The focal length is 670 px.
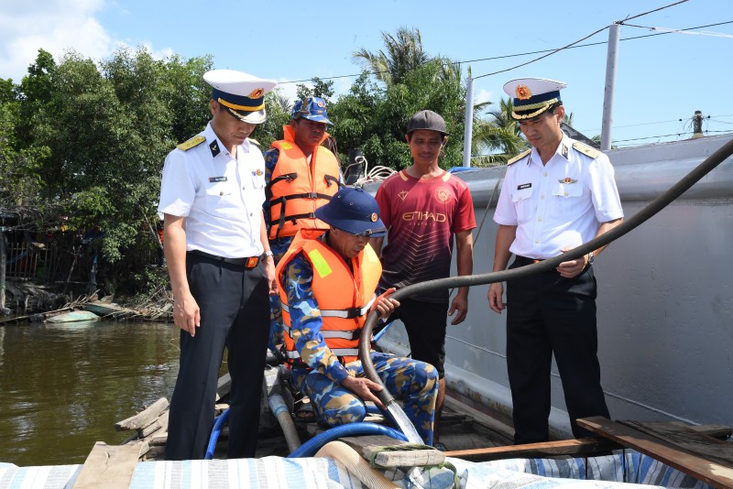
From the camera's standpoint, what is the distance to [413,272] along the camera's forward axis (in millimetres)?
3463

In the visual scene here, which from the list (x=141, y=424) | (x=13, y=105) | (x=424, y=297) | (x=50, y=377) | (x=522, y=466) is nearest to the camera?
(x=522, y=466)

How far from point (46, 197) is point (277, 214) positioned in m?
17.3

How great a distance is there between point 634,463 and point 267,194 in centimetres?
244

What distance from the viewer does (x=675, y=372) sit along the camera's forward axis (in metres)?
3.09

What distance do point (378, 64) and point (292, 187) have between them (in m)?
19.6

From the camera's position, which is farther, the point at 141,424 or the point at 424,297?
the point at 141,424

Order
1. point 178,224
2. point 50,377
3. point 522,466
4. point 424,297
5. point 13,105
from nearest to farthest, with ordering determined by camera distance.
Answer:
point 522,466 < point 178,224 < point 424,297 < point 50,377 < point 13,105

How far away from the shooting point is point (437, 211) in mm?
3459

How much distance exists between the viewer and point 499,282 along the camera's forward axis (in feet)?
10.2

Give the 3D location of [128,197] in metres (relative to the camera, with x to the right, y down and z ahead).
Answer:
(-6.65, -1.32, 18.69)

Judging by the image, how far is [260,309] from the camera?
2996 mm

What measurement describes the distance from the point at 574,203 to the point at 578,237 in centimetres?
15

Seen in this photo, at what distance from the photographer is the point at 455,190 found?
139 inches

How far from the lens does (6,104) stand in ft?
68.7

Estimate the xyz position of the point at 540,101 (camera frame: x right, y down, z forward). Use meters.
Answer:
(0.77, -0.64, 2.98)

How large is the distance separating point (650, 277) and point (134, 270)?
20.2 meters

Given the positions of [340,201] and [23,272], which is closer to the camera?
[340,201]

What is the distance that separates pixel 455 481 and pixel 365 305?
130cm

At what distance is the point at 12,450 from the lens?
901cm

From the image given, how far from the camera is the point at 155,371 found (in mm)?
13977

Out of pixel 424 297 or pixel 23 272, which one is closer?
pixel 424 297

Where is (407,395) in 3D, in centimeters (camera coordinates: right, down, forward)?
(18, 65, 288)
